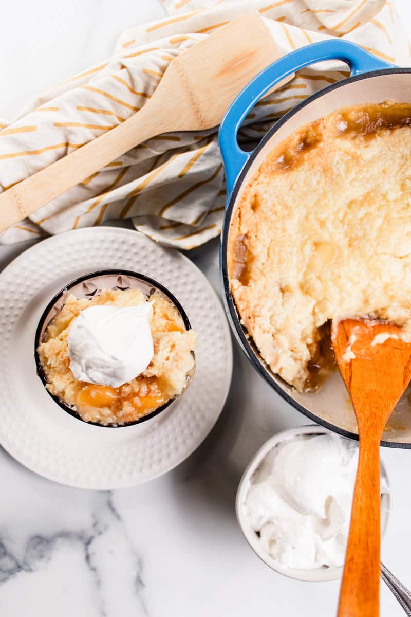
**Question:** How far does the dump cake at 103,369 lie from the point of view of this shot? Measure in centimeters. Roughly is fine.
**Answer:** 60 centimeters

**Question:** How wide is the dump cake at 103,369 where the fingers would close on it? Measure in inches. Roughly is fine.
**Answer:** 4 inches

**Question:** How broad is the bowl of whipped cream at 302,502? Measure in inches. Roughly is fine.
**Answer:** 5 inches

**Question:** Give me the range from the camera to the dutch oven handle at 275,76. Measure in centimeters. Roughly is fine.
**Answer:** 60 centimeters

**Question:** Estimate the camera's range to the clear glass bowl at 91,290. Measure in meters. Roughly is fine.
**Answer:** 0.68 meters

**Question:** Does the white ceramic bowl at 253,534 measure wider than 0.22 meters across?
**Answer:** nope

